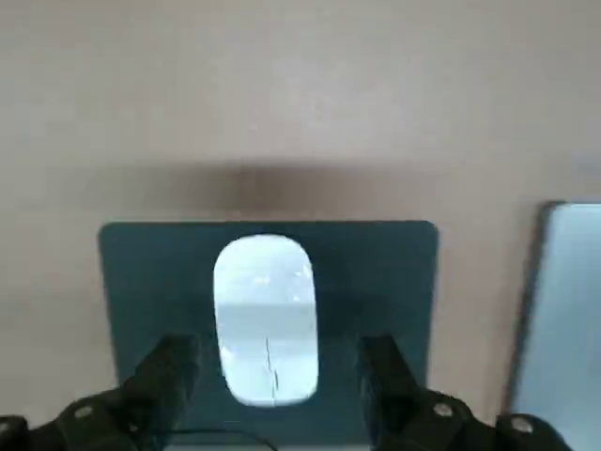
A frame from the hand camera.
How broad is the white mouse? Measure in centimeters. A rough figure will do. Say it as you would aloud.

six centimetres

At what distance from the camera does the white mouse appear? Measure in centimeters. A rough figure will do. Say it as you would aloud.

twenty-one centimetres

